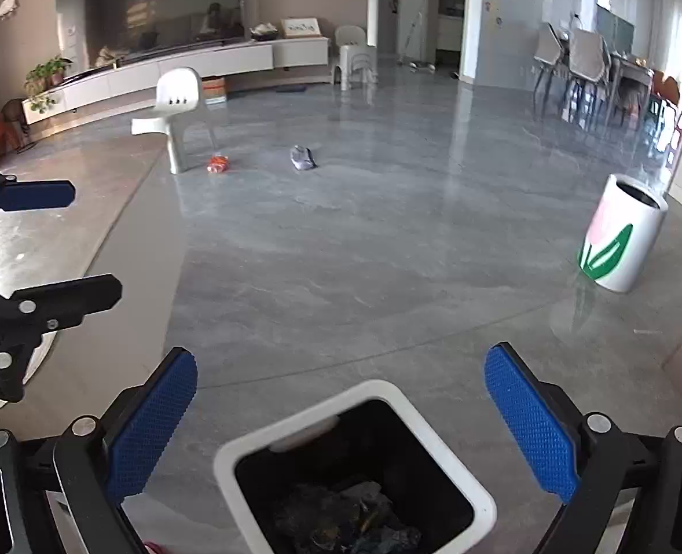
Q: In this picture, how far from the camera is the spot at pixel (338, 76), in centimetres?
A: 271 cm
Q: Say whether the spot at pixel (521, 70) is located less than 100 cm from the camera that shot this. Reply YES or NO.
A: NO
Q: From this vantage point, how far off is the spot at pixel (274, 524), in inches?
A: 17 in
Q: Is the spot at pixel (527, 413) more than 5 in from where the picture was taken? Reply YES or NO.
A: NO
